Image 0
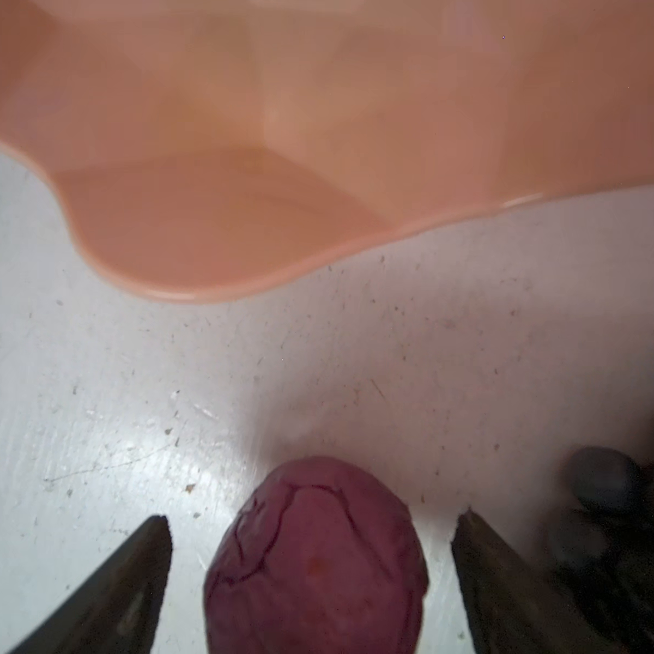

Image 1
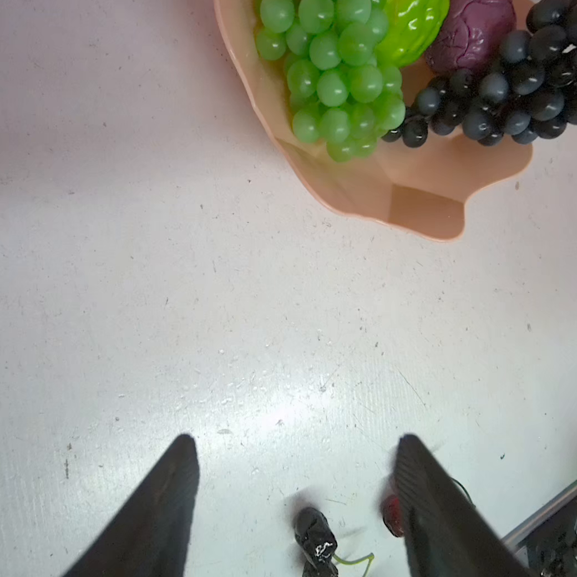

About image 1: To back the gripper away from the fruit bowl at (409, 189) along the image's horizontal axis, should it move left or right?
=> left
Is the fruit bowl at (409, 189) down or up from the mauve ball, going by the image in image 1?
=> down
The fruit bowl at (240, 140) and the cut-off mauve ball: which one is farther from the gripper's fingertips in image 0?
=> the fruit bowl
